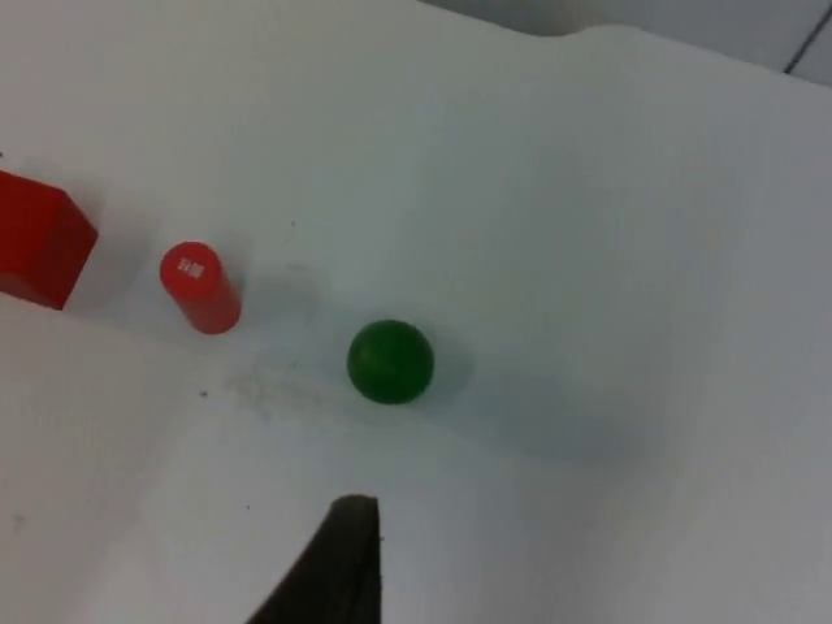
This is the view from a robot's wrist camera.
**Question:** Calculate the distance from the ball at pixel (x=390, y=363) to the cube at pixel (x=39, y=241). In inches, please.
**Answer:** 7.1 inches.

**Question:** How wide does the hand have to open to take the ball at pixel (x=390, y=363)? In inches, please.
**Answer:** 1.7 inches.

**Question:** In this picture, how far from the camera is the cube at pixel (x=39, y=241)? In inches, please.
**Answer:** 15.2 inches.

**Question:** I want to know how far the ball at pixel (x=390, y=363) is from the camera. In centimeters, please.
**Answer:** 39.0 centimeters.

